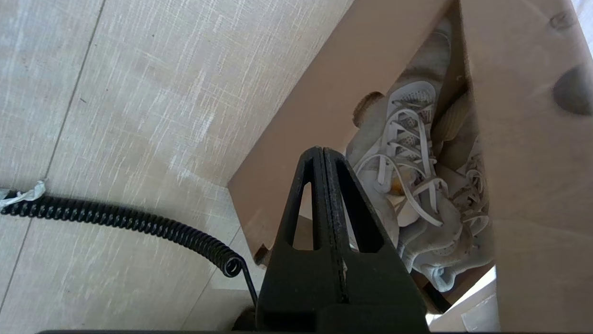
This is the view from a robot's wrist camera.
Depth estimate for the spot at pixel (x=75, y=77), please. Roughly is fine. It's 0.27 m away.
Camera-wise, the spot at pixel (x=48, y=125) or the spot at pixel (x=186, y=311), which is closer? Should be the spot at pixel (x=48, y=125).
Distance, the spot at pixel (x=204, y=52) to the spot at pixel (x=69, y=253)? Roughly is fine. Looks like 0.27 m.
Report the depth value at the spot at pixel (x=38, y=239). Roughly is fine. I'd say 0.32 m.
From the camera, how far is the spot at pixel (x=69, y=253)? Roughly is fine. Estimated at 0.34 m.
